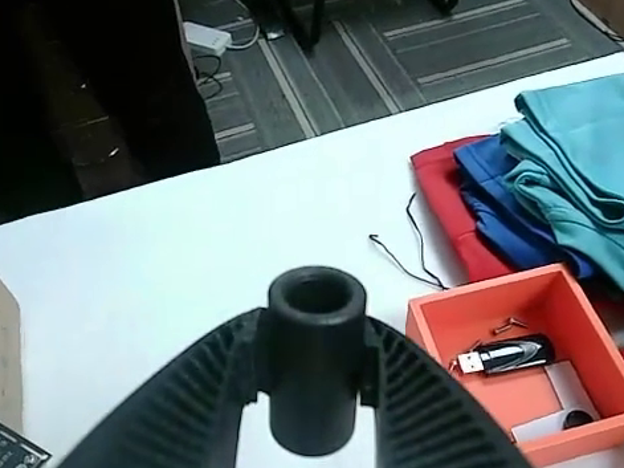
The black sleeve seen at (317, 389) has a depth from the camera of 5.0 in.
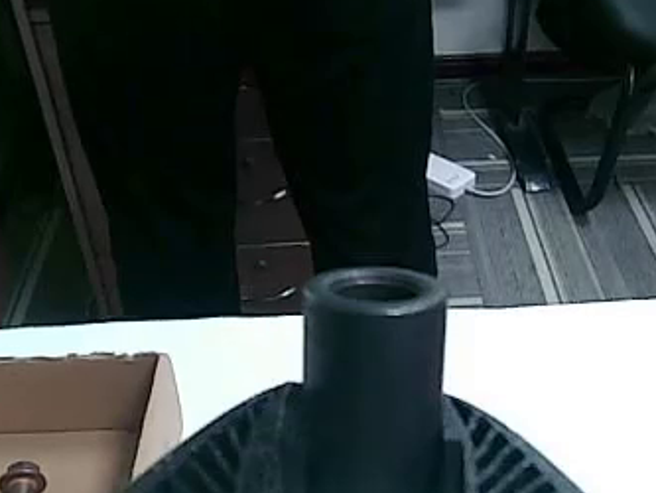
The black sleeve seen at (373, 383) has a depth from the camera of 5.1 in.
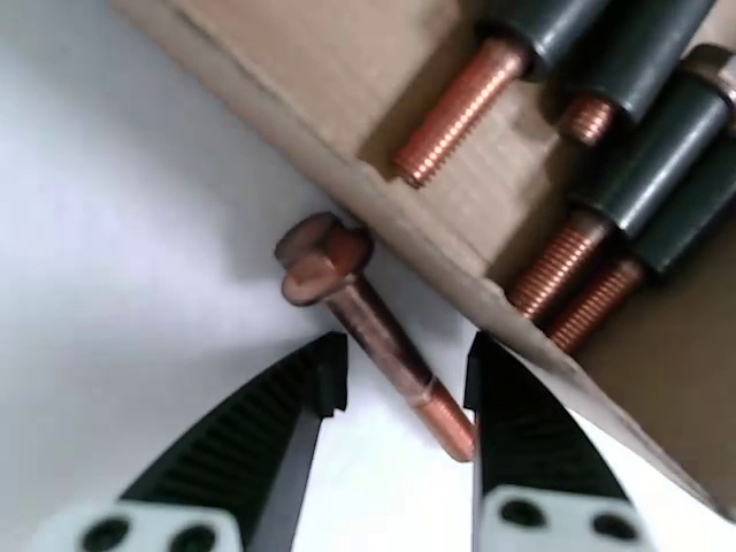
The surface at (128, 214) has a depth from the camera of 4.1 in.
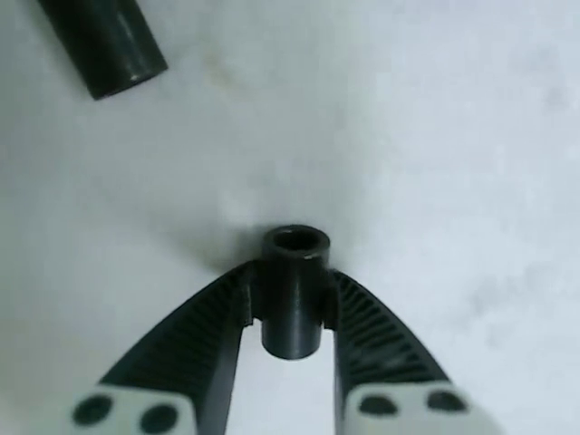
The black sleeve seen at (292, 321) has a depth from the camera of 5.0 in.
